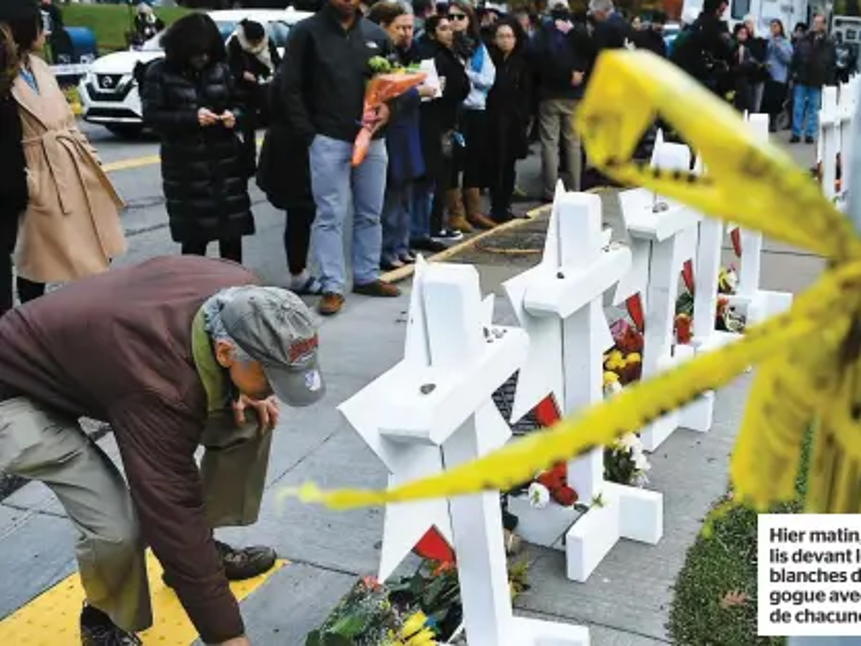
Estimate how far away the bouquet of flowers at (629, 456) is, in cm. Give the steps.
Opposite edges: (630, 433), (630, 486)
True size ≈ 19.5 cm
Size in pixels = 486 - 433 = 53 px
Focal length ≈ 1020 px
Distance from the camera = focal length × true size / size in pixels = 1020 × 19.5 / 53 = 375.3 cm
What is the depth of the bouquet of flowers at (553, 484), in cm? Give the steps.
Opposite edges: (548, 469), (573, 505)
True size ≈ 14.8 cm
Size in pixels = √((573 - 548)² + (505 - 469)²) = 44 px
Distance from the camera = focal length × true size / size in pixels = 1020 × 14.8 / 44 = 343.1 cm
